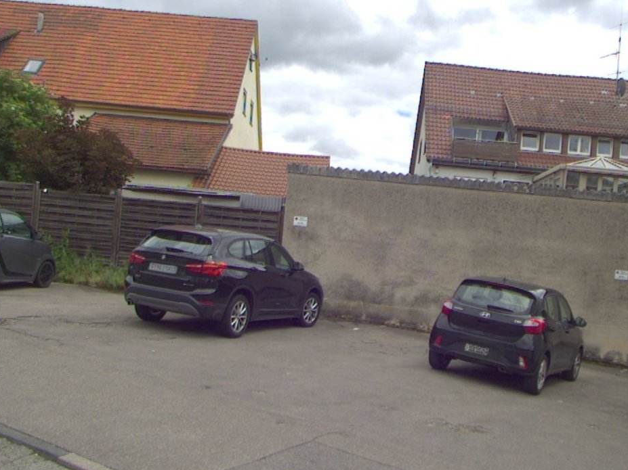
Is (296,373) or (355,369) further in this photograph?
(355,369)

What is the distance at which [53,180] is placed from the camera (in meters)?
16.1

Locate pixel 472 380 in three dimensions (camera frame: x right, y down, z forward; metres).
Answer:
(2.32, 2.05, 9.56)

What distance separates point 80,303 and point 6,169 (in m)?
14.2

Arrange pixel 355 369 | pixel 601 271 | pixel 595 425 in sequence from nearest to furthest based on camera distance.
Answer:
1. pixel 595 425
2. pixel 355 369
3. pixel 601 271

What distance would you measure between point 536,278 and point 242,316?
24.6 ft

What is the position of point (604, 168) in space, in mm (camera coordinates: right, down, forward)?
(12200, -2692, 27580)

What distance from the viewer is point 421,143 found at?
132 feet

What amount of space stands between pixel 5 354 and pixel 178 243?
4.23m

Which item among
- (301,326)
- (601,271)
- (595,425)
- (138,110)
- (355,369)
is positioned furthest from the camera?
(138,110)

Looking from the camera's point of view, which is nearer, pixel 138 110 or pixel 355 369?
pixel 355 369

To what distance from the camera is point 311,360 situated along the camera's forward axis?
9.37 meters

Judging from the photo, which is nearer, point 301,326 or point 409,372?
point 409,372

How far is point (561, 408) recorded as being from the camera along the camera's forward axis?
8545mm

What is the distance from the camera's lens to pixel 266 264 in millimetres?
11300

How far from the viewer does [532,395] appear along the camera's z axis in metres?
9.14

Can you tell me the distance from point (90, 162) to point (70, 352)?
8696 millimetres

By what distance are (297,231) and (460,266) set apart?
3750 millimetres

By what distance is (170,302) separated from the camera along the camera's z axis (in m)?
9.88

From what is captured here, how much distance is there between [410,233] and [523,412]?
24.5 feet

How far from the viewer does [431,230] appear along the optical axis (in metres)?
15.0

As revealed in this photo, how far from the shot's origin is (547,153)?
32653mm

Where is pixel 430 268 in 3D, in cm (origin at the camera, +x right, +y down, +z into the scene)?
(264, 74, 1496)
